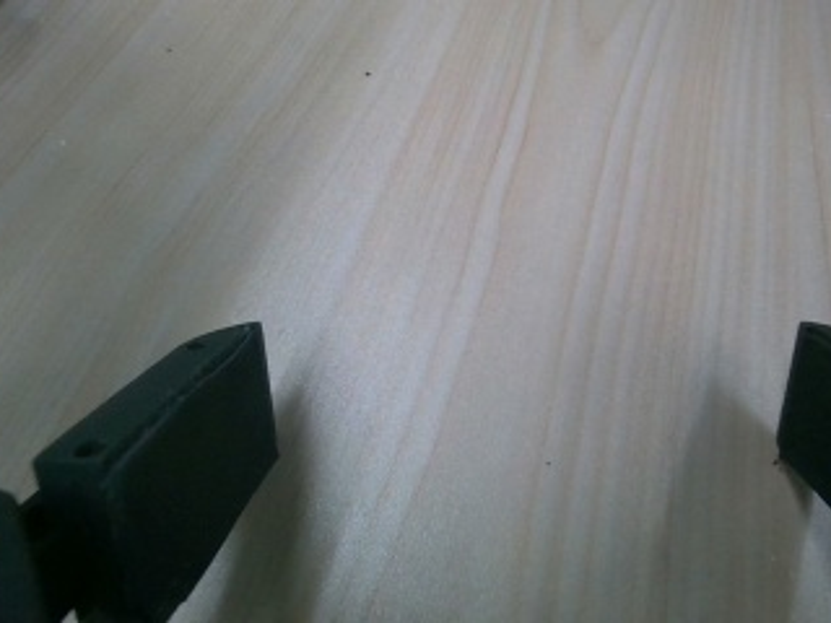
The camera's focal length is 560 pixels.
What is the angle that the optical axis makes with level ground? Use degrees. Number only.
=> 62
